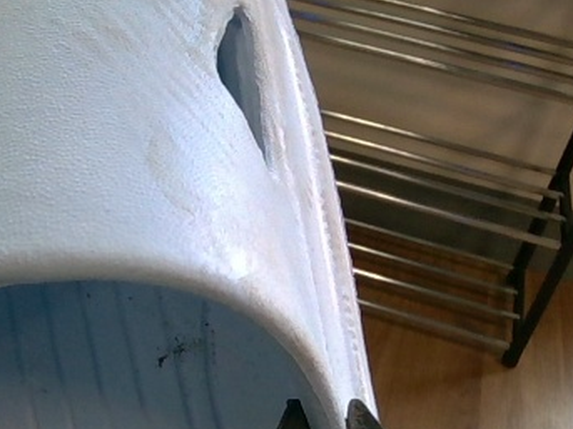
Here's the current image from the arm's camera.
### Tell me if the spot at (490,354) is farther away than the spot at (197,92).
yes

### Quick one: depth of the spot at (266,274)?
The spot at (266,274) appears at a camera distance of 0.080 metres.

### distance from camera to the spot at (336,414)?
From the lens, the spot at (336,414) is about 0.084 metres away.

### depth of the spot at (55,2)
Along the camera's viewing axis, the spot at (55,2) is 0.087 metres out.

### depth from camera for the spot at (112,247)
From the lens, the spot at (112,247) is about 0.068 metres away.

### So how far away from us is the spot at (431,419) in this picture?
The distance between the camera and the spot at (431,419) comes out to 0.744 metres.

